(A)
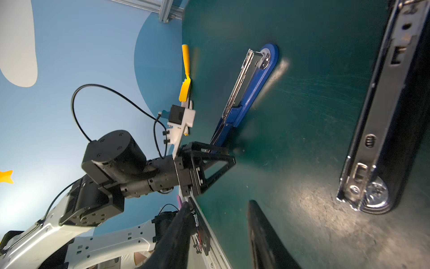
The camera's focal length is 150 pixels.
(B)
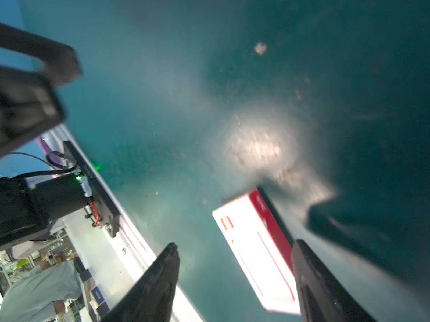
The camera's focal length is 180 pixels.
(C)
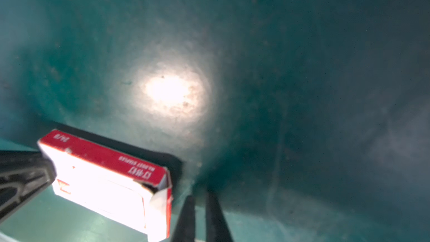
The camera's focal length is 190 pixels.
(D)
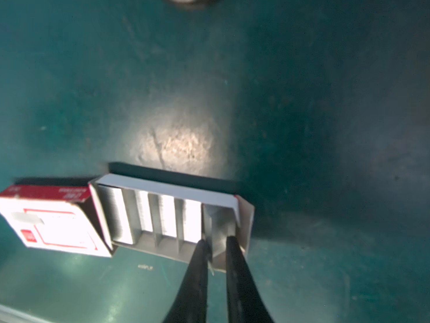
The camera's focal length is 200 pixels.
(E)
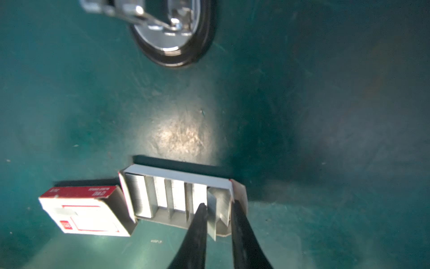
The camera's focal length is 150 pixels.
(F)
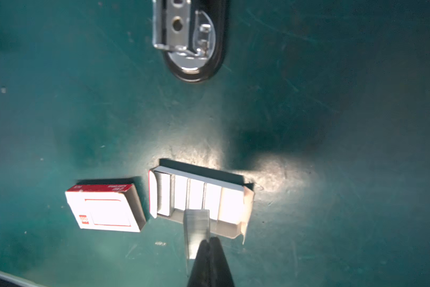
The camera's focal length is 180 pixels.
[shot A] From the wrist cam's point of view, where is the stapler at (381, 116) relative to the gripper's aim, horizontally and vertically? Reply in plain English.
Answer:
Needs 4.6 inches to the right and 1.7 inches up to point at the stapler at (381, 116).
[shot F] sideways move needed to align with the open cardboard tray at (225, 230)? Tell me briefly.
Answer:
About 0.7 inches to the right, I think.
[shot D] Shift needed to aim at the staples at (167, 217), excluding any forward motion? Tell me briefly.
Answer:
Roughly 0.9 inches to the left and 0.3 inches up.
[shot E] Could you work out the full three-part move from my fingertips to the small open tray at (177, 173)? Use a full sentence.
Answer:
The fingertips need to go 0.9 inches to the left, 0.7 inches up and 0.5 inches forward.
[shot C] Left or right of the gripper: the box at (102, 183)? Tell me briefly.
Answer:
Confirmed: left.
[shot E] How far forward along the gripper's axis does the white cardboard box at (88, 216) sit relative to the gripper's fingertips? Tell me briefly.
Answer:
Around 0.5 inches to go.
